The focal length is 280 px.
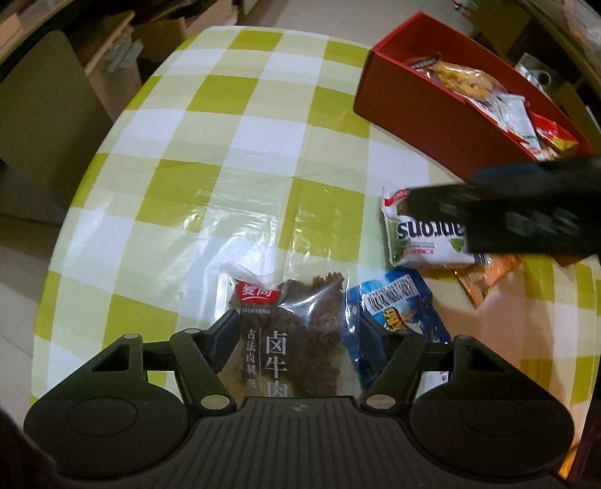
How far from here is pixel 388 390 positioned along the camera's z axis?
6.4cm

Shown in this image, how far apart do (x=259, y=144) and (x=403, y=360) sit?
0.19 metres

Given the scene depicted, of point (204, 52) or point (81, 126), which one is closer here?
point (81, 126)

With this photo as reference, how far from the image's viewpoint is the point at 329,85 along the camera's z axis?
0.24 m

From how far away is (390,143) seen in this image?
0.724 ft

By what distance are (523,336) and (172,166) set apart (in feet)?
1.07

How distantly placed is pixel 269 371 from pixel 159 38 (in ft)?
1.79

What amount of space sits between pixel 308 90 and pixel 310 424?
262 mm

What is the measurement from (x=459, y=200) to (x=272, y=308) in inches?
4.05

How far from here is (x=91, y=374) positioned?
0.06 metres

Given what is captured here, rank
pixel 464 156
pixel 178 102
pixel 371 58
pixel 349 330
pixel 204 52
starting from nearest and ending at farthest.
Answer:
pixel 349 330, pixel 371 58, pixel 464 156, pixel 178 102, pixel 204 52

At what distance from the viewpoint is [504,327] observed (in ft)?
0.59

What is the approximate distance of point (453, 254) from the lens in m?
0.17

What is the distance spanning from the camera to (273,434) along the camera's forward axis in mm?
49

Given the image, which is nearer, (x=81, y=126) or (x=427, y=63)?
(x=81, y=126)

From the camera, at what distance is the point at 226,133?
0.21 meters

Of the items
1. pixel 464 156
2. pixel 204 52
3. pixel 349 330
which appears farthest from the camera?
pixel 204 52

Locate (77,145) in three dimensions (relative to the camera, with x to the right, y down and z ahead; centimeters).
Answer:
(-21.2, -10.3, 18.8)

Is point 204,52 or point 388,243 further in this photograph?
point 204,52

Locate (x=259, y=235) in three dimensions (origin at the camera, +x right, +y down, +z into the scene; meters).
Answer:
(-0.027, -0.013, 0.187)

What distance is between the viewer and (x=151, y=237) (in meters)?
0.18

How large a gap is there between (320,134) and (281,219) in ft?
0.28

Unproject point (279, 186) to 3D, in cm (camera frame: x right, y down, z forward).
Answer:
(-1.5, -4.9, 19.8)
